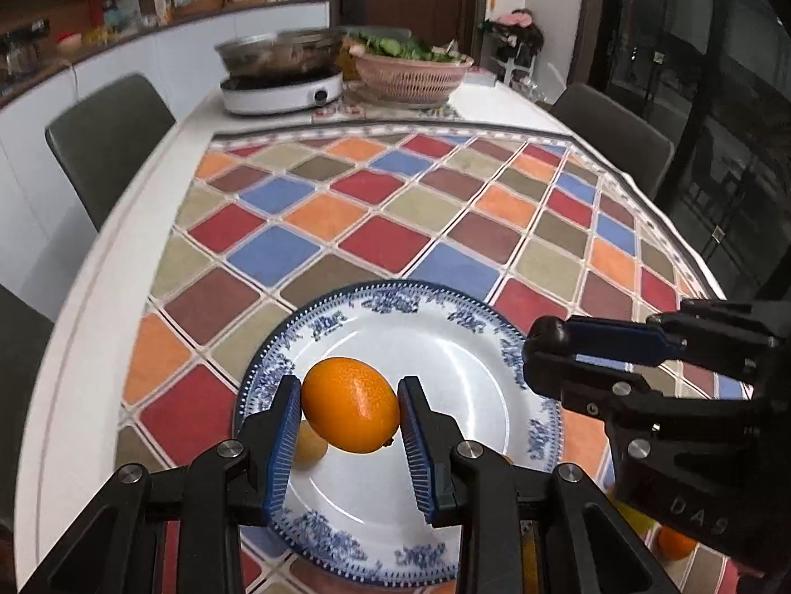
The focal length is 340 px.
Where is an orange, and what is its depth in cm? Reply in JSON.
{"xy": [352, 405], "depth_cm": 10.2}
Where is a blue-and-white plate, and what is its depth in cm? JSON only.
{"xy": [409, 310], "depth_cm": 26.1}
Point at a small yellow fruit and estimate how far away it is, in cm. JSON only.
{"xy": [310, 447], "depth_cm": 18.2}
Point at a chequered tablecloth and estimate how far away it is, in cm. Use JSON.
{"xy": [409, 210], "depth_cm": 36.0}
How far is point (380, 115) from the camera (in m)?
0.56
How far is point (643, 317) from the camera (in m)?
0.26
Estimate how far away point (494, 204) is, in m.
0.37
